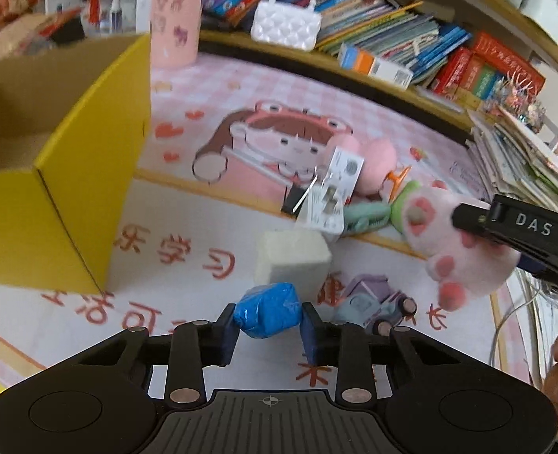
sensor-to-point (x=303, y=56) distance: 49 cm
point (x=503, y=101) distance from lens: 44 cm
3D distance between point (x=158, y=123) and point (x=50, y=298): 24 cm
